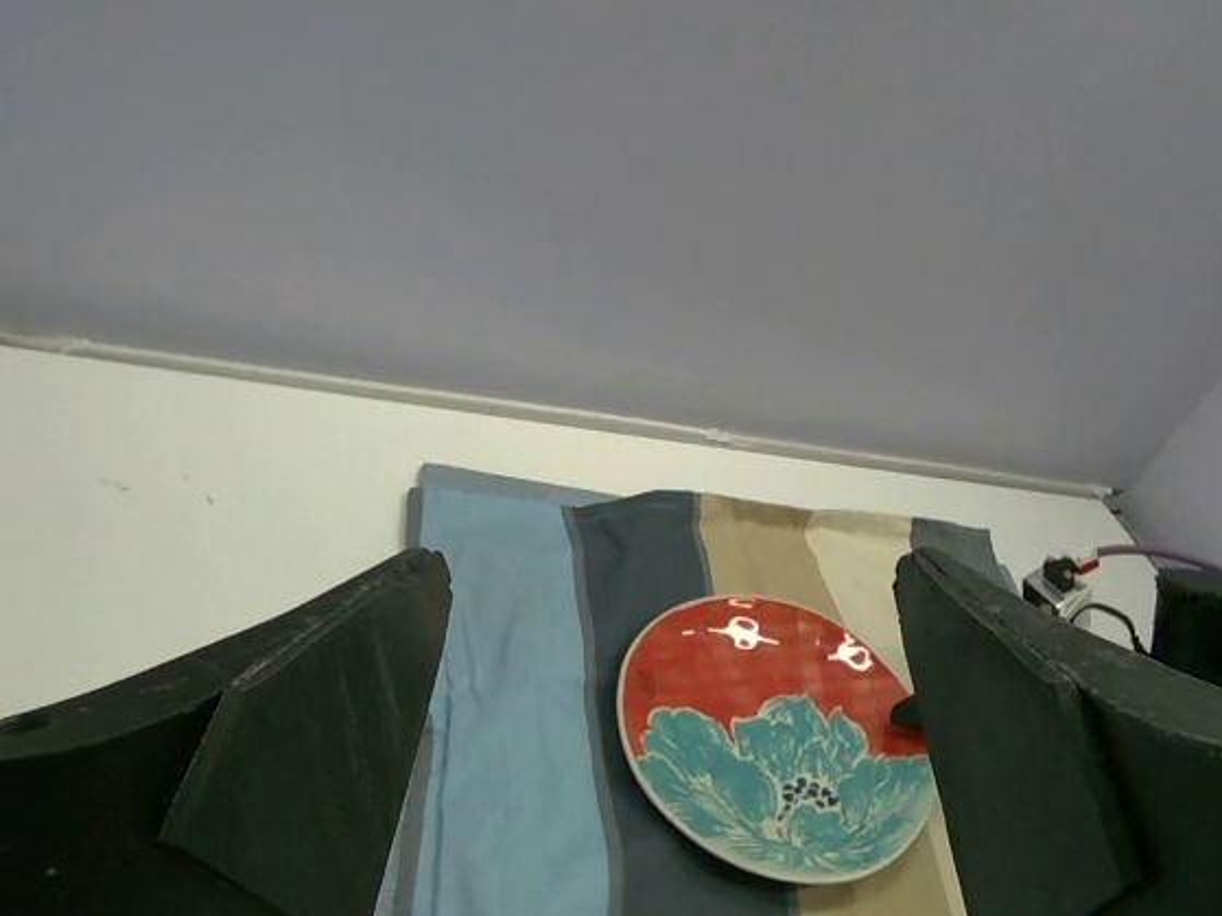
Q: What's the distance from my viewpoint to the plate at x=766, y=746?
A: The camera is 56.1 cm from the plate at x=766, y=746.
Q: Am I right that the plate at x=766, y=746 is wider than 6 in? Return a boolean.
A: true
